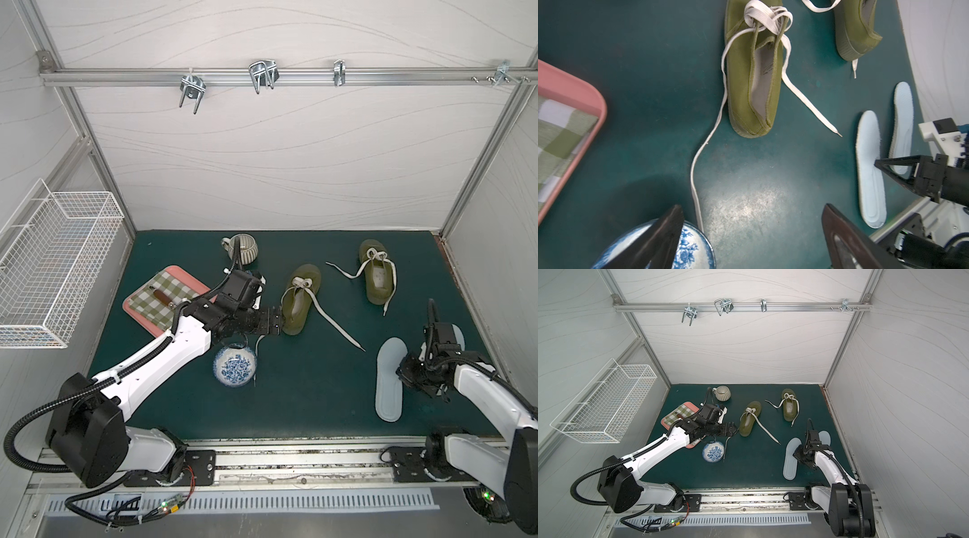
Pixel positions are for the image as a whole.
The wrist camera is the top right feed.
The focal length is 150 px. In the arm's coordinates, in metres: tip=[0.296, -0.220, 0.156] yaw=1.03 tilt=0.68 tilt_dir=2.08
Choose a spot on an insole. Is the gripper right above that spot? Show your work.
Insole: at (868, 139)
Spot straight below the gripper: (716, 177)
Gap right in the image: about 0.352 m
Gap up in the image: about 0.057 m
Image right, in the arm's axes = (cos(yaw), sin(yaw)) = (cos(1.03), sin(1.03)) = (0.515, 0.857)
Image up, in the arm's axes = (-sin(yaw), cos(yaw)) = (-0.857, 0.515)
Move = gap right * image right + gap up * image up = 0.352 * (0.515, 0.857) + 0.057 * (-0.857, 0.515) = (0.132, 0.331) m
Target = tip + move = (0.296, -0.220) + (0.132, 0.331) = (0.428, 0.111) m
Distance to move = sqrt(0.132^2 + 0.331^2) = 0.356 m
Lined up (within 0.02 m)? 0.356 >= 0.02, so no
